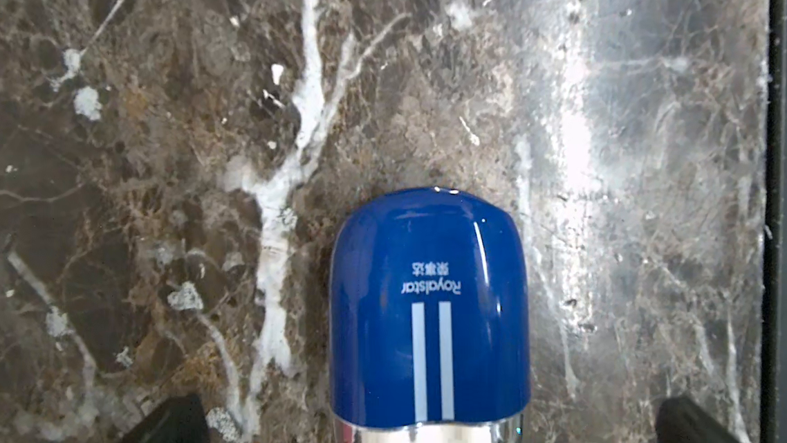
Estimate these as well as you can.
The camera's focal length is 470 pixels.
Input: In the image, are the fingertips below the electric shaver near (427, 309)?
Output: Yes.
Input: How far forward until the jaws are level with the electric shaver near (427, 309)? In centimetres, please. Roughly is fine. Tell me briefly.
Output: To be level with the electric shaver near (427, 309), the gripper must still advance 3 centimeters.
